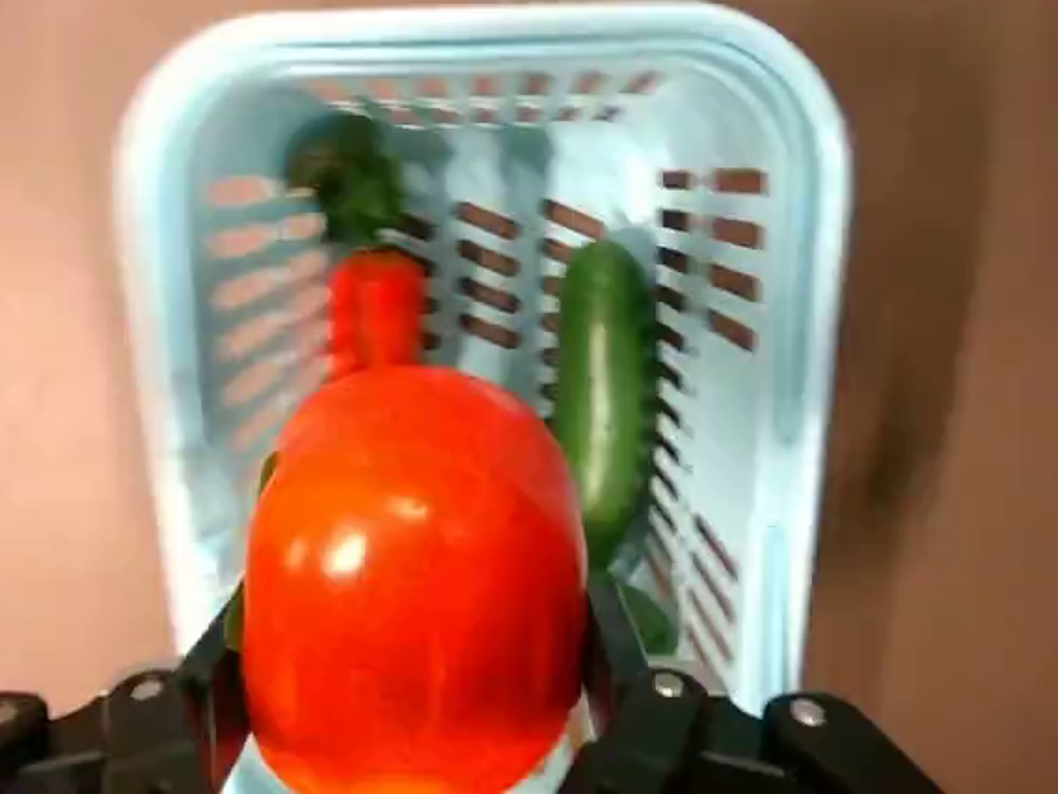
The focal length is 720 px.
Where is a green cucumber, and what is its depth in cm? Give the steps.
Pixel: (602, 384)
Opposite edges: (554, 405), (658, 412)
Size in the image = sqrt((658 - 554)^2 + (412 - 405)^2) = 104 px
Actual size: about 4.8 cm
Distance from the camera = focal length * actual size / size in the image = 720 * 4.8 / 104 = 33.2 cm
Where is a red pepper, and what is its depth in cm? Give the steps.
Pixel: (373, 308)
Opposite edges: (330, 314), (421, 314)
Size in the image = 421 - 330 = 91 px
Actual size: about 4.1 cm
Distance from the camera = focal length * actual size / size in the image = 720 * 4.1 / 91 = 32.4 cm
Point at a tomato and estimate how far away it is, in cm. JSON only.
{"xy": [414, 580], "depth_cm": 11.5}
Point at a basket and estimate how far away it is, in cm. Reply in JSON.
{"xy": [153, 271], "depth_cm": 20.6}
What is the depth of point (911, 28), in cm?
32.3
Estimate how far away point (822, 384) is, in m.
0.211
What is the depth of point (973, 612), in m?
0.392
